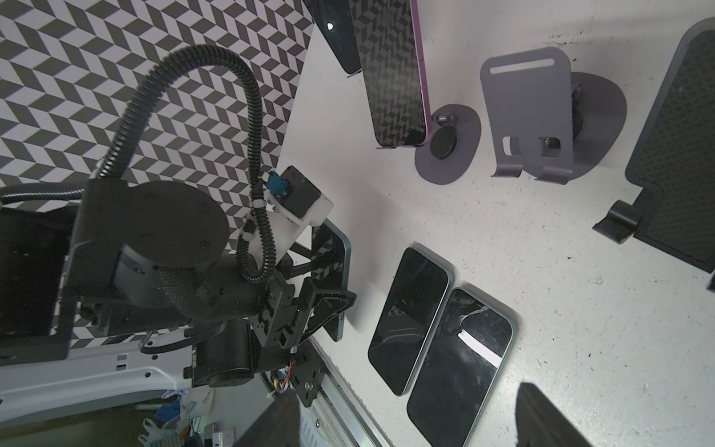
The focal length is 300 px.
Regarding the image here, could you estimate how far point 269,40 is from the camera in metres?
0.65

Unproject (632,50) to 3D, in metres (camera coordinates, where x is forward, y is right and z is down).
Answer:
(0.200, 0.204, -0.122)

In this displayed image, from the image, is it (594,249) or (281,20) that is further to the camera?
(281,20)

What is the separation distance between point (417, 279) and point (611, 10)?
0.27m

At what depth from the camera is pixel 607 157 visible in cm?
20.1

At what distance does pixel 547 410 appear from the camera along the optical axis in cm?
6.6

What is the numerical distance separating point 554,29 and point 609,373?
10.54 inches

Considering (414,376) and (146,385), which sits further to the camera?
(146,385)

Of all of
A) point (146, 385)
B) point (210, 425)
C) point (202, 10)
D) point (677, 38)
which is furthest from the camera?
point (210, 425)

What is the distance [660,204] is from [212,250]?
25.5cm

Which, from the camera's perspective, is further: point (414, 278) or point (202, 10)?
point (202, 10)

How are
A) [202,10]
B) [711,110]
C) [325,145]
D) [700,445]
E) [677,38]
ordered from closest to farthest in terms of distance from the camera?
[711,110] < [700,445] < [677,38] < [325,145] < [202,10]

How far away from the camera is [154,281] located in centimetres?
19.1

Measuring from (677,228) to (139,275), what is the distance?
289mm

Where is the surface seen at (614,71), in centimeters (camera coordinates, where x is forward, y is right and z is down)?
(20.6, 19.6, -10.9)

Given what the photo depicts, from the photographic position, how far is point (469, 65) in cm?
31.3

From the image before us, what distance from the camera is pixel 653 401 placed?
0.16m

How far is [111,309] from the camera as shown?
0.728 ft

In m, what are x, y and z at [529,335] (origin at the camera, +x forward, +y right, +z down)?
(0.224, 0.143, 0.087)

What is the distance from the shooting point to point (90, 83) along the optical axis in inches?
21.37

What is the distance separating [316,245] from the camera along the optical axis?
361 mm

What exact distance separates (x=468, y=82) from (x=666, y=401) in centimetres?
29.9

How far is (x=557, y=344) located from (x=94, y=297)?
314 mm
